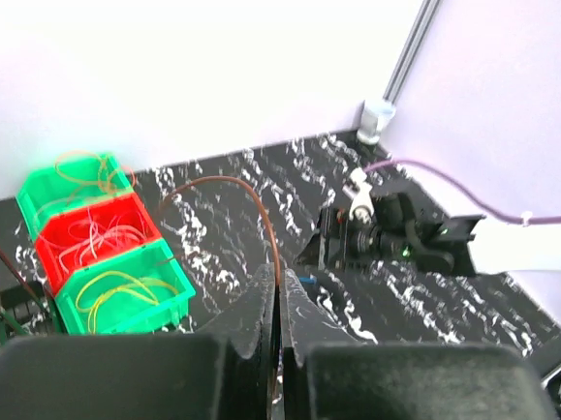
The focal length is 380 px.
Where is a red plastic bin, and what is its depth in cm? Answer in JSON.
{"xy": [80, 233], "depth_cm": 66.7}
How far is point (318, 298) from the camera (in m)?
0.701
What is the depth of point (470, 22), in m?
0.799
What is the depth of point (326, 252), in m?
0.593
